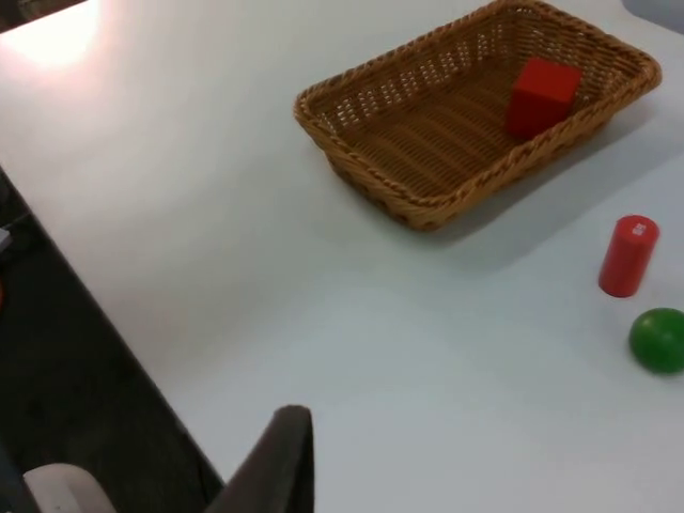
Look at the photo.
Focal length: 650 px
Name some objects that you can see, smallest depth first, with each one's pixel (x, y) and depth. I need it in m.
green ball: [656, 337], 0.426 m
red cylinder: [634, 238], 0.449 m
red cube: [542, 96], 0.555 m
brown wicker basket: [416, 128], 0.626 m

